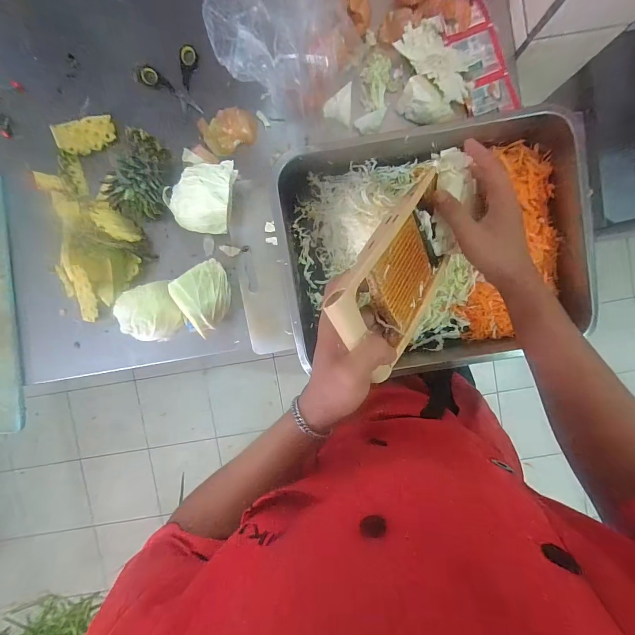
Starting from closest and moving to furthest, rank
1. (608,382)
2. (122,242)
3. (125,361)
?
(608,382) → (122,242) → (125,361)

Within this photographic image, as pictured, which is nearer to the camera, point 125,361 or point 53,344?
point 53,344

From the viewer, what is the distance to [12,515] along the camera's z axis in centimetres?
148.7

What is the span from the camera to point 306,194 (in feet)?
1.755

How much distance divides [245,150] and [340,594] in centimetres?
56.8

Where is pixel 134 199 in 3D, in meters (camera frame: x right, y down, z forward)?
(-0.274, -0.177, 0.508)

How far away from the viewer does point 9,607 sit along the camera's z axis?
1451mm

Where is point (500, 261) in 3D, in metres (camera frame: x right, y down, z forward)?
(0.196, -0.060, 0.361)

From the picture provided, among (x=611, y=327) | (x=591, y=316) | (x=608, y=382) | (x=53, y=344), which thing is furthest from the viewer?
(x=611, y=327)

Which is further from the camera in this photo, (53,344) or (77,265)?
(53,344)

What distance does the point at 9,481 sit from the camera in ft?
4.824

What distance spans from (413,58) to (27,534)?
7.349ft

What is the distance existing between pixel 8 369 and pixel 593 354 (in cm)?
81.3

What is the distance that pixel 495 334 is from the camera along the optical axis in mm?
532

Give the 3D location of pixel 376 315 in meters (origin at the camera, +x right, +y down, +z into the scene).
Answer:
(0.060, -0.002, 0.345)

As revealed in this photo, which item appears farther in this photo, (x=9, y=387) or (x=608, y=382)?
(x=9, y=387)

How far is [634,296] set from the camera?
4.325 ft

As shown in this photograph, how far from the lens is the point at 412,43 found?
0.512 m

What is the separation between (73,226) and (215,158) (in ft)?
0.808

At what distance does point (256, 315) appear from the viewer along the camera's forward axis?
0.577 meters

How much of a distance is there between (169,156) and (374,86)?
0.339 metres

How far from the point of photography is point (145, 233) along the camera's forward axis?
1.763ft

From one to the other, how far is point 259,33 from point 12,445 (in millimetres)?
1830
